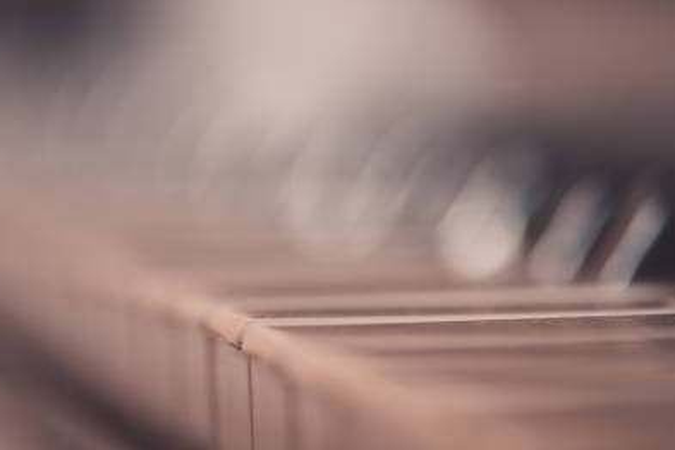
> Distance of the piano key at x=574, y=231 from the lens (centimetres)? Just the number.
33.2
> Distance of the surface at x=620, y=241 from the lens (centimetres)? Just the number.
31.1
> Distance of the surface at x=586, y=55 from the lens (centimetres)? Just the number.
43.3
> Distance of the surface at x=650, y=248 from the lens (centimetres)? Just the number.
30.5
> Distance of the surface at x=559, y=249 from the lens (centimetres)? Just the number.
32.7
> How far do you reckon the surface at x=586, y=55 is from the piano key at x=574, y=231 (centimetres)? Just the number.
10.4
